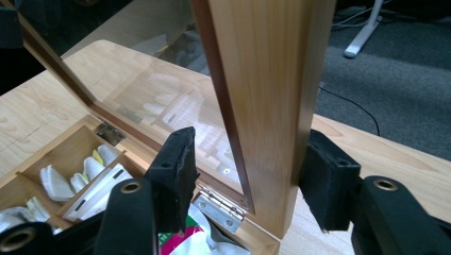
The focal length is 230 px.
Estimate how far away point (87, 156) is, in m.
0.250
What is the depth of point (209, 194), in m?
0.168
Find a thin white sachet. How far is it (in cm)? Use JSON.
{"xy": [56, 187], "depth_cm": 21.0}
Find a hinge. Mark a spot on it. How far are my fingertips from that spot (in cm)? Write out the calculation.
Where the fingertips would meet: at (243, 141), depth ≈ 11.2 cm
Hinge: at (213, 204), depth ≈ 16.5 cm
Ahead = object depth - fingertip depth = 16.5 - 11.2 = 5.3 cm
Right of the fingertips ≈ -1.7 cm
Down from the fingertips ≈ 4.9 cm
Total distance = √(ahead² + right² + down²) = √(5.3² + (-1.7)² + 4.9²) = 7.4 cm
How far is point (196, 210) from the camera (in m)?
0.166
